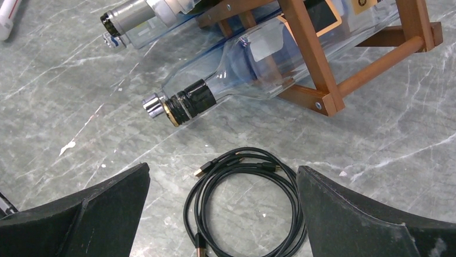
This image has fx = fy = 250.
sideways offset the rack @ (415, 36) vs gripper
(Unit: cm) No need to be exact. Answer in JSON. Count right as positive.
Answer: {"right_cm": 17}
Please estimate how far the rack lies ahead of the gripper tips along its pointing axis. (Unit: cm) No need to be exact. Answer in JSON.
Answer: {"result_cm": 14}
